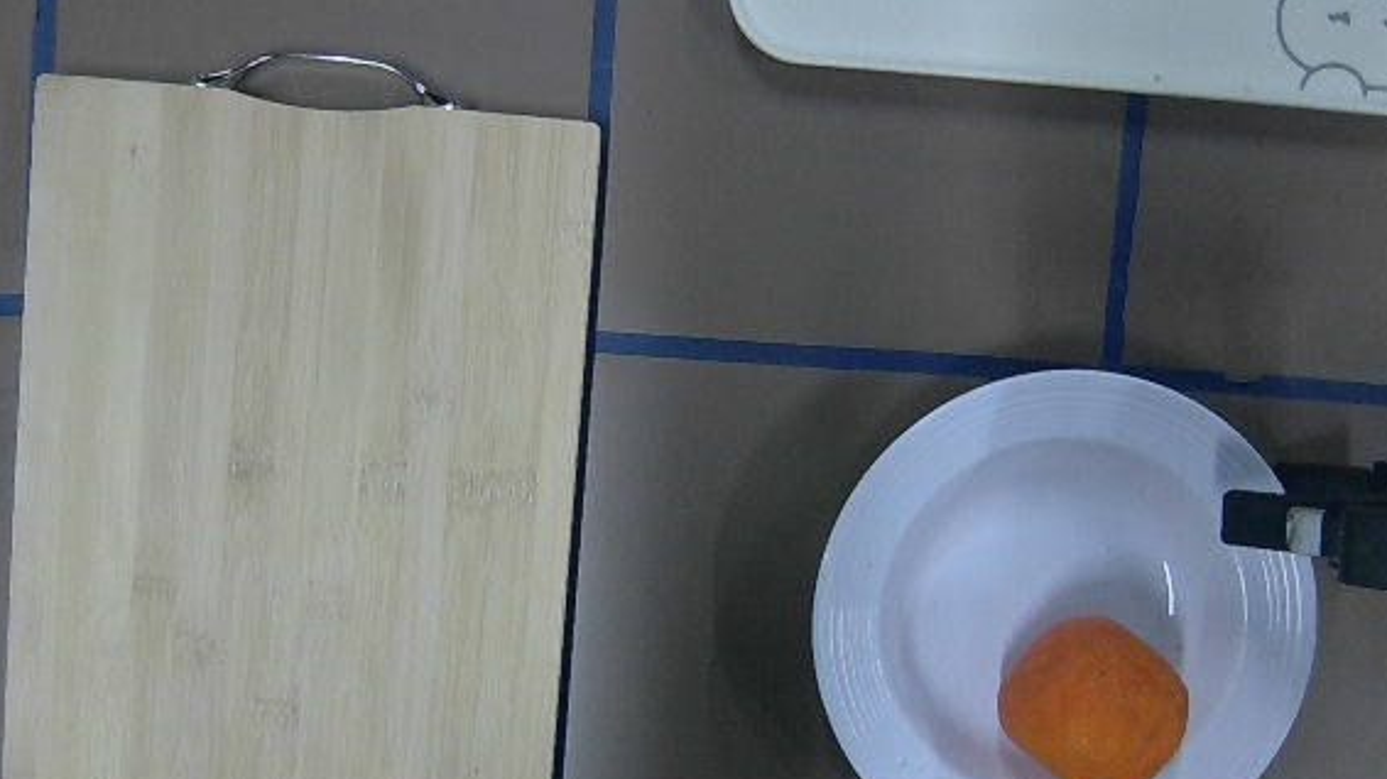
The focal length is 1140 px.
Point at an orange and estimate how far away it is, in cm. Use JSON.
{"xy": [1091, 699], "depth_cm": 46.2}
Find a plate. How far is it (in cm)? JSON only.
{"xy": [1054, 496], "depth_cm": 51.5}
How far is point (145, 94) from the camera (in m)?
0.476
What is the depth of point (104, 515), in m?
0.489
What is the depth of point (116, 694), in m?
0.495
